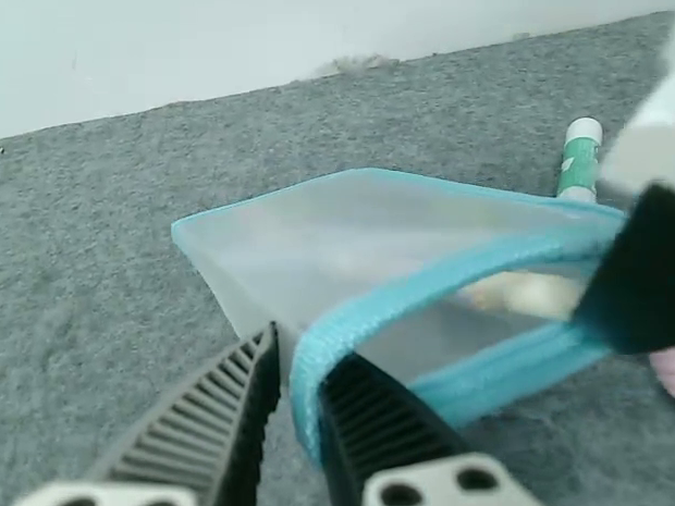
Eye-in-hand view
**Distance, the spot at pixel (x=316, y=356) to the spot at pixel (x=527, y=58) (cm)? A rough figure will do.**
Approximately 40cm.

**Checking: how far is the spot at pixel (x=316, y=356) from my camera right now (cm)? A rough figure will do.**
10cm, roughly.

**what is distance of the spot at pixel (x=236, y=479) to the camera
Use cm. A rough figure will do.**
Somewhere near 8cm.

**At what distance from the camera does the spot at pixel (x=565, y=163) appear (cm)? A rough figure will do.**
I'd say 29cm.

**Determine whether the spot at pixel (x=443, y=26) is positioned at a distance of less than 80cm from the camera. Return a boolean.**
True

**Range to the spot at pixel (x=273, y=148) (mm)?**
I'd estimate 367mm.

